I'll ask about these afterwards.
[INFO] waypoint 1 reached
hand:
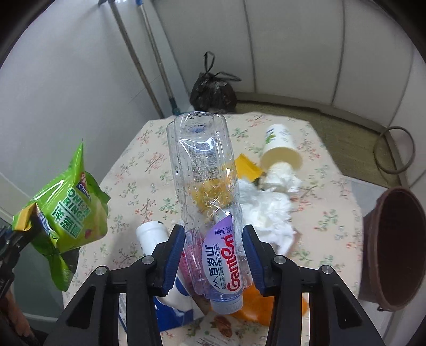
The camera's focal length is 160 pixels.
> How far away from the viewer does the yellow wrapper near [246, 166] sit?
It's roughly 262 millimetres from the lens.
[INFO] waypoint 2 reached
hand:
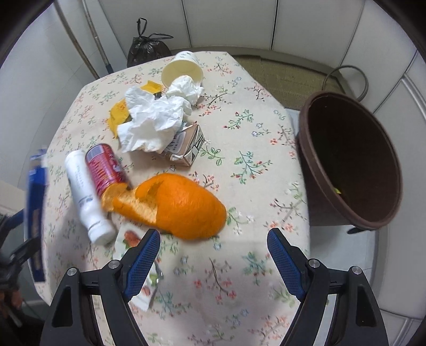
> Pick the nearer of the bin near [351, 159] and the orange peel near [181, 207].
The orange peel sits closer.
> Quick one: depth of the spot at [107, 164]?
185 millimetres from the camera.
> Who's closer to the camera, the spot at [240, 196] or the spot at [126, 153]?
The spot at [240, 196] sits closer.
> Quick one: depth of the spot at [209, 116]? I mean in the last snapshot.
Looks like 243 millimetres.
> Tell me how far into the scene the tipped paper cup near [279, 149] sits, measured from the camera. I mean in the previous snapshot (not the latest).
232 millimetres or so.
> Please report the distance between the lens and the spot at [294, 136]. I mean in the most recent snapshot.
Its depth is about 225 millimetres.
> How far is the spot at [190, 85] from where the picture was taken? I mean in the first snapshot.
The depth is 779 millimetres.
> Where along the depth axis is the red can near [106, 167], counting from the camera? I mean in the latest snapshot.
Estimated at 182 millimetres.
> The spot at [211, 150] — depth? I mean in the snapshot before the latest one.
It's roughly 105 millimetres from the lens.
